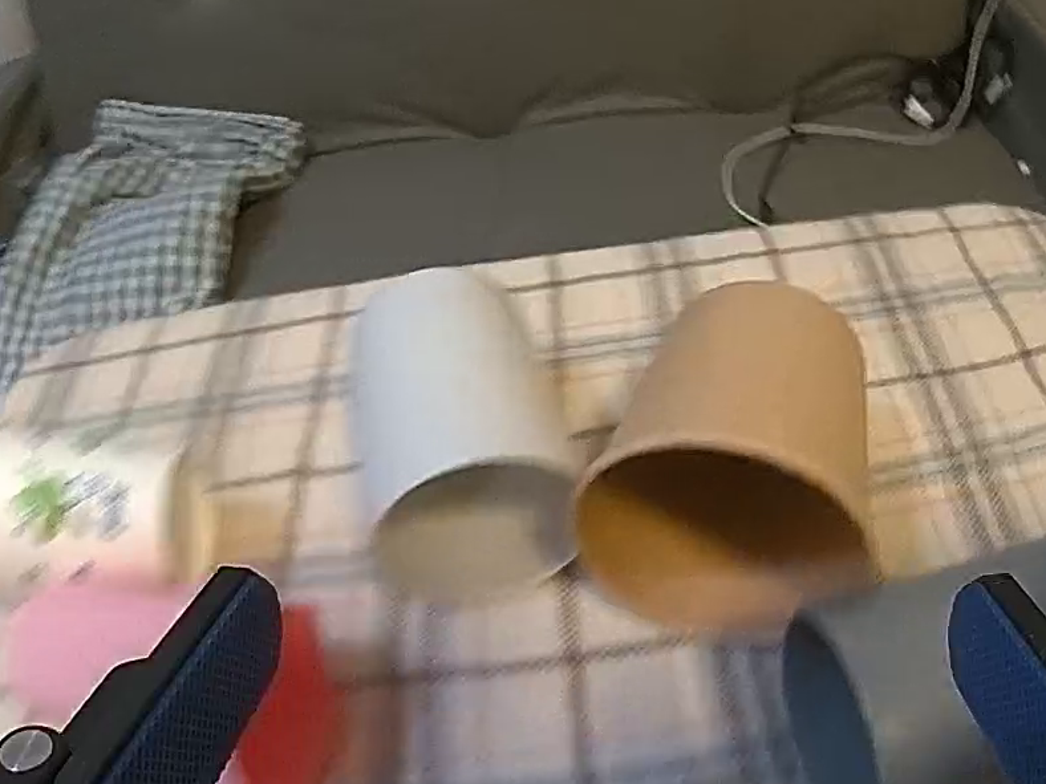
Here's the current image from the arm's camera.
Q: If a zoomed-in crop is centered on the white cup @ [469, 458] and I want it on the brown paper cup @ [726, 500] instead, which way do I slide the crop, left or right?
A: right
Q: If the wrist camera were aimed at the brown paper cup @ [726, 500], which way should it pan to aim at the white cup @ [469, 458], right or left?
A: left
Q: Picture a shutter sliding up over the image from the bottom. Which gets covered first: the grey cup @ [896, 758] or the white cup @ [469, 458]?
A: the grey cup
